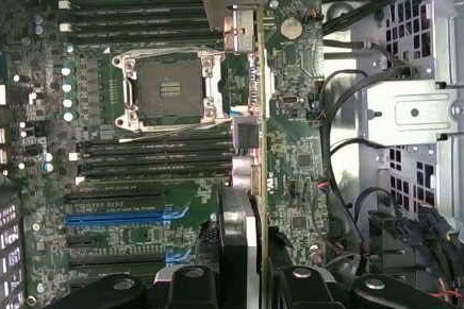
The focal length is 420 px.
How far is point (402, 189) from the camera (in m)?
0.379
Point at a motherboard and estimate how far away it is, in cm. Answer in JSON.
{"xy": [126, 91], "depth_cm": 37.9}
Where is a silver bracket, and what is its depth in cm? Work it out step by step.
Position in the image: (406, 113)
Opposite edges: (417, 80), (420, 143)
Size in pixels = √((420 - 417)² + (143 - 80)²) = 63 px
Real size ≈ 4.8 cm
Depth = focal length · real size / size in pixels = 420 · 4.8 / 63 = 32.0 cm
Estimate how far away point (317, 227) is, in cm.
39.4
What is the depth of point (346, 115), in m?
0.402
